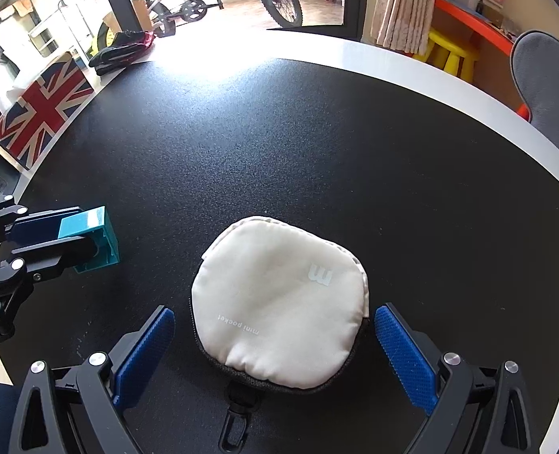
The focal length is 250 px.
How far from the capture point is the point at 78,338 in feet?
0.378

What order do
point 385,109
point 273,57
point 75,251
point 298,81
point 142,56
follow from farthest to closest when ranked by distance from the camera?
point 142,56
point 273,57
point 298,81
point 385,109
point 75,251

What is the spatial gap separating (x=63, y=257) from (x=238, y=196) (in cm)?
11.0

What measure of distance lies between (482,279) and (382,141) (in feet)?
0.389

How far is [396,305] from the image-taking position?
0.379ft

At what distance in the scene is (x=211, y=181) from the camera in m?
0.157

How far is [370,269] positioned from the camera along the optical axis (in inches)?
4.91

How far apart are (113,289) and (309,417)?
139 millimetres

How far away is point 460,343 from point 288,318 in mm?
104

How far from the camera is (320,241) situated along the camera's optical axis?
0.115 metres

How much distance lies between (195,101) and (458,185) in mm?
234

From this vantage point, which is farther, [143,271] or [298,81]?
[298,81]

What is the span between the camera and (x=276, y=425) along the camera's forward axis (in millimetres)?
94

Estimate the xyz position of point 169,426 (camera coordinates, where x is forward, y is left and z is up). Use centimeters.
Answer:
(9.3, 6.1, -11.0)

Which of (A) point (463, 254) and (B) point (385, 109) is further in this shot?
(B) point (385, 109)

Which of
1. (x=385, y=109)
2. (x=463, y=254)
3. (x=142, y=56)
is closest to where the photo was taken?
(x=463, y=254)

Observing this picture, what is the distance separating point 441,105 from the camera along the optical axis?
182mm

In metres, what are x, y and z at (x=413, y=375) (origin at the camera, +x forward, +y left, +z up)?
(0.067, -0.049, -0.053)

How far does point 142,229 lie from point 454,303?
20.1cm

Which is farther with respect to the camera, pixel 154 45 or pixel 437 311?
pixel 154 45

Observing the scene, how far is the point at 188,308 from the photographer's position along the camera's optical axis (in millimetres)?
123

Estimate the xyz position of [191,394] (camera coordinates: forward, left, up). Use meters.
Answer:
(0.102, 0.046, -0.088)

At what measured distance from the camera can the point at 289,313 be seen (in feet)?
0.336
